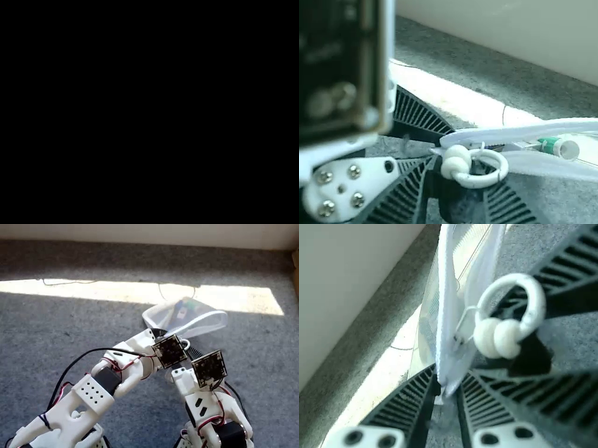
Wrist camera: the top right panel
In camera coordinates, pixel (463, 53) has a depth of 50.4 cm.
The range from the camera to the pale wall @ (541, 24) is 45.3 cm.
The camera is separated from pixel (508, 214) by 8.7 cm.
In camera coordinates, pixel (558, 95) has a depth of 43.3 cm.
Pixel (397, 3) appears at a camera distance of 57.8 cm.
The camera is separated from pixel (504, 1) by 46.2 cm.
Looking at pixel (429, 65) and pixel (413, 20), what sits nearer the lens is pixel (429, 65).
